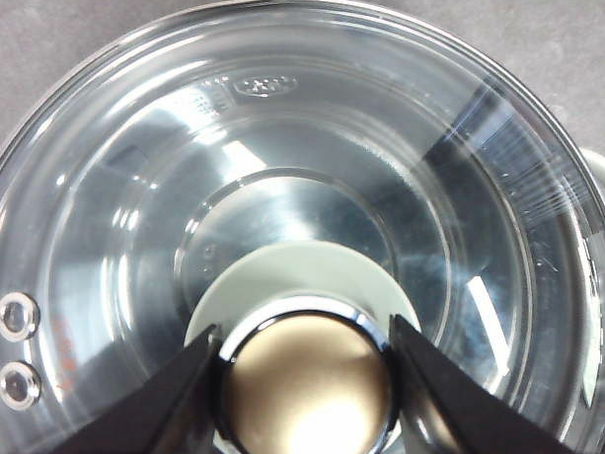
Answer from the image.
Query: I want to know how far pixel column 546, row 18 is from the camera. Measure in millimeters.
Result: 302
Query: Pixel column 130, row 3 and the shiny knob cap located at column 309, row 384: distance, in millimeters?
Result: 301
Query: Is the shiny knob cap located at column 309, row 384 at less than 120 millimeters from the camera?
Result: Yes
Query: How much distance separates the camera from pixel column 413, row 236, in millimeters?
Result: 259
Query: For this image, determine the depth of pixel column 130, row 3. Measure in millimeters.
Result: 302
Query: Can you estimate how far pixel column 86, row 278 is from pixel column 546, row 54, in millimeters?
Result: 315
